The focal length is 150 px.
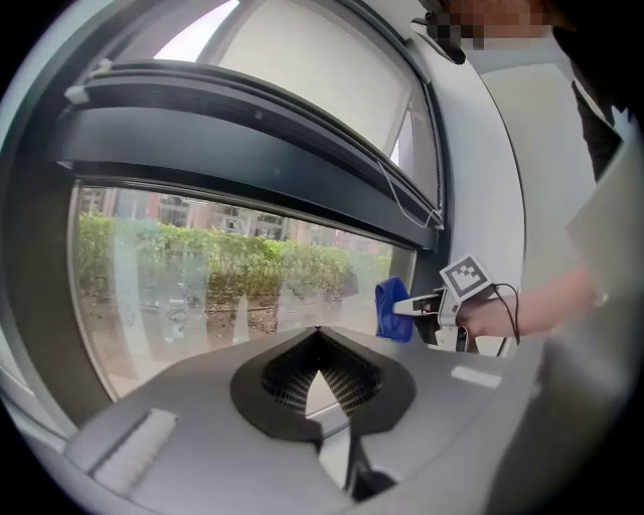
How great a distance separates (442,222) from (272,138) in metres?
0.542

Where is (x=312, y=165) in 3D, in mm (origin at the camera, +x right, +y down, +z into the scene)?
(-10, -115, 175)

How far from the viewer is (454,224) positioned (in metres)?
0.437

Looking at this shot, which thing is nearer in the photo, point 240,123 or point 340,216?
point 240,123

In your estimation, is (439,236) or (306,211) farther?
(439,236)

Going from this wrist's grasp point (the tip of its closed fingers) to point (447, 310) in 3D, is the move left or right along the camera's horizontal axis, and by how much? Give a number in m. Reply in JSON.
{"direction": "right", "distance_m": 0.188}

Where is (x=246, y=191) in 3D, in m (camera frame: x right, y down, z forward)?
(-0.090, -0.078, 0.165)

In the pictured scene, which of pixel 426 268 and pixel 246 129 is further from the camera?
pixel 426 268

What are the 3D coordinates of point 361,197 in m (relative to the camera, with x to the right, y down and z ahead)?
(0.065, -0.093, 0.228)

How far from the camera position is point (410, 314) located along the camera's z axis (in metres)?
0.256

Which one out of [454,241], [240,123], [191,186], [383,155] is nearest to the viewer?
[240,123]

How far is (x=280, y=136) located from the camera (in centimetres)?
14.5

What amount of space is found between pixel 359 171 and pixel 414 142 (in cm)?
49.7

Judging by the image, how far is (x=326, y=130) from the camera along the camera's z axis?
6.21 inches

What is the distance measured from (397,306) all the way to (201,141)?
1.297ft

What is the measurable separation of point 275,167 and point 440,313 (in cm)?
30.7

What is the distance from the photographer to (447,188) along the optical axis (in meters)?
0.426

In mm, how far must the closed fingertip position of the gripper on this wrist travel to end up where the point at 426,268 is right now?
535

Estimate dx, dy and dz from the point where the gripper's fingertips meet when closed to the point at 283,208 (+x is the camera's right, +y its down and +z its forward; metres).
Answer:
(-0.066, -0.128, 0.119)

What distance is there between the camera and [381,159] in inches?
8.98

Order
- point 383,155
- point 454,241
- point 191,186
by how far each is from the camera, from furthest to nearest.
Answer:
point 454,241, point 383,155, point 191,186

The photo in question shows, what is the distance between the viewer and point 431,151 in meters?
0.421

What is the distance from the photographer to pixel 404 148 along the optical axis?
44.2cm

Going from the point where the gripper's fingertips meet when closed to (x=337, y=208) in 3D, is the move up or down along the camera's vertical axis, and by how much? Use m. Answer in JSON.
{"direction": "up", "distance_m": 0.120}

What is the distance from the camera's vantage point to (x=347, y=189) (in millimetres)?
211

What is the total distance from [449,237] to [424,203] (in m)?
0.211

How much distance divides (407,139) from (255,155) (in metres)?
0.605
